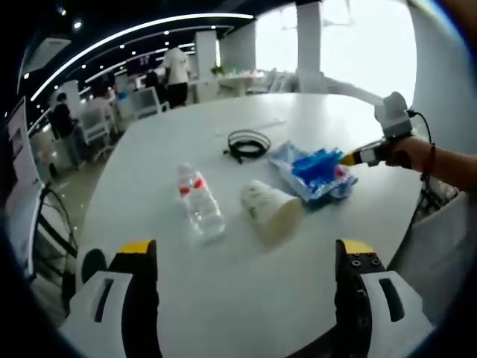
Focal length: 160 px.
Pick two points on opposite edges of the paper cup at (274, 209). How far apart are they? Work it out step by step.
Real size: about 9.9 cm
Edges: (260, 181), (288, 237)
Size in pixels = sqrt((288 - 260)^2 + (237 - 181)^2) = 63 px
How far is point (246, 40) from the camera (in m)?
3.59
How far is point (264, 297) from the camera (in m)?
0.16
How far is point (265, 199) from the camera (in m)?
0.22
